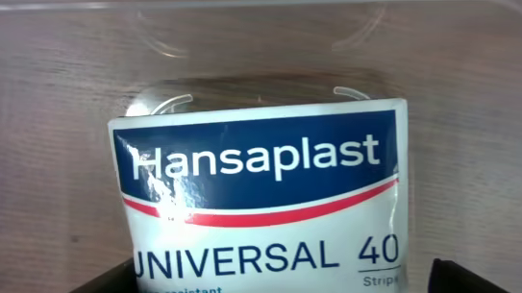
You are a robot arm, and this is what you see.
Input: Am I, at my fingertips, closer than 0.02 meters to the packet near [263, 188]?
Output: No.
